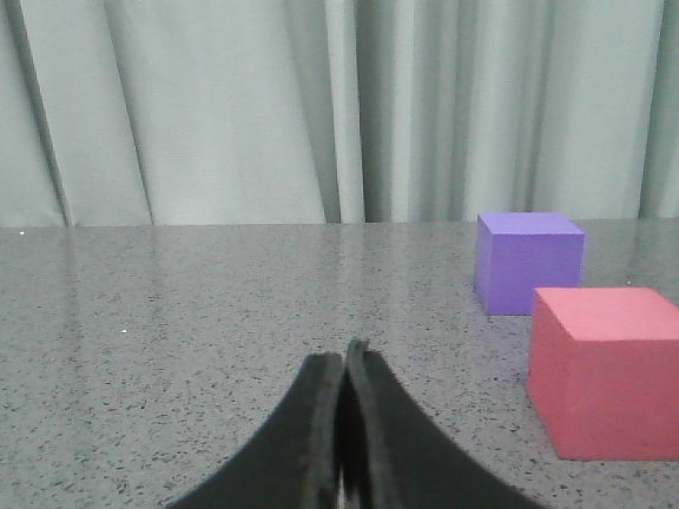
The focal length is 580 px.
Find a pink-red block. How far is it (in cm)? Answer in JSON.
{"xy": [621, 362], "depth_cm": 24.0}
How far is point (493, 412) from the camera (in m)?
0.293
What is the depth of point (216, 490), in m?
0.068
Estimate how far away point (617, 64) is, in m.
0.603
